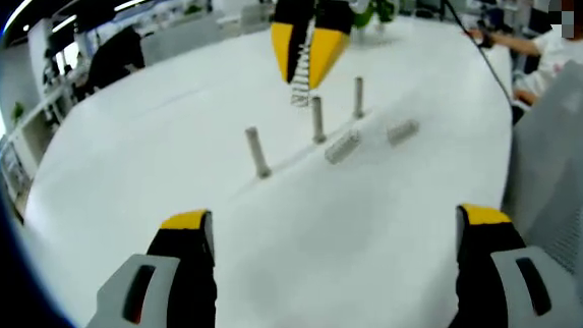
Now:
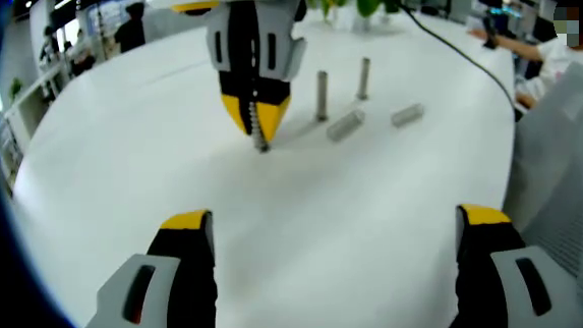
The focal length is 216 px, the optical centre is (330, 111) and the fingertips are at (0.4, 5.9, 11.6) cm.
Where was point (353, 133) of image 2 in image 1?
[350, 152]
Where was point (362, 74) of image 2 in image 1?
[357, 93]
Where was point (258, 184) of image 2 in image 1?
[261, 207]
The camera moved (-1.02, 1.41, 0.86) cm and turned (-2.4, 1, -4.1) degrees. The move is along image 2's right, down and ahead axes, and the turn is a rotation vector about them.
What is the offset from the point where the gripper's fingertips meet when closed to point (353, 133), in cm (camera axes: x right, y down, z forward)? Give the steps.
Same point in image 1: (350, 152)
Lens distortion: too large to triangulate
Depth: about 23.7 cm
Right of the camera = (x - centre x) * depth / focal length = (353 - 330) * 23.7 / 216 = 2.5 cm
Down from the camera = (y - centre y) * depth / focal length = (133 - 111) * 23.7 / 216 = 2.4 cm
Offset = (right, down, depth) - fingertips = (2.5, 2.4, 23.7) - (0.4, 5.9, 11.6) = (2.1, -3.5, 12.1) cm
Between the fingers? no
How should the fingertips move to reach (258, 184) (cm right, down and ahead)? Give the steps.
Same point in image 1: (261, 207)
Lens distortion: too large to triangulate
Depth: about 17.2 cm
Right of the camera: about -6.2 cm
Down from the camera: about 6.4 cm
Offset = (right, down, depth) - fingertips = (-6.2, 6.4, 17.2) - (0.4, 5.9, 11.6) = (-6.6, 0.5, 5.6) cm
Between the fingers? no
